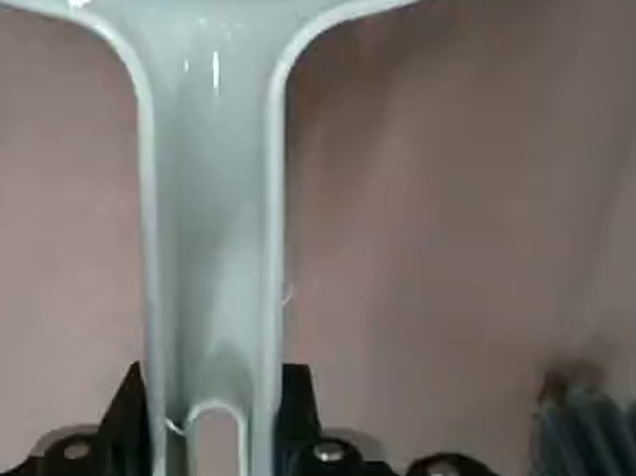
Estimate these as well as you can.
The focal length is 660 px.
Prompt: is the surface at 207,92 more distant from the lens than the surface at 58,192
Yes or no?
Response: no

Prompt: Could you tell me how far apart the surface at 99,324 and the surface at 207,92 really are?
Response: about 12.0cm

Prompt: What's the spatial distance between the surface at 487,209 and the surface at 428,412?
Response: about 8.4cm

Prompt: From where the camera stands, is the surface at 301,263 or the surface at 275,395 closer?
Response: the surface at 275,395

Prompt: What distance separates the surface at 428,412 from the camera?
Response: about 25.7cm

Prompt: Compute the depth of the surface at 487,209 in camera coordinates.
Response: about 22.2cm

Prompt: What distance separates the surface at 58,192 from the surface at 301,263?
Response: about 8.4cm

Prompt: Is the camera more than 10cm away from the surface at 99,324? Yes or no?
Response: yes

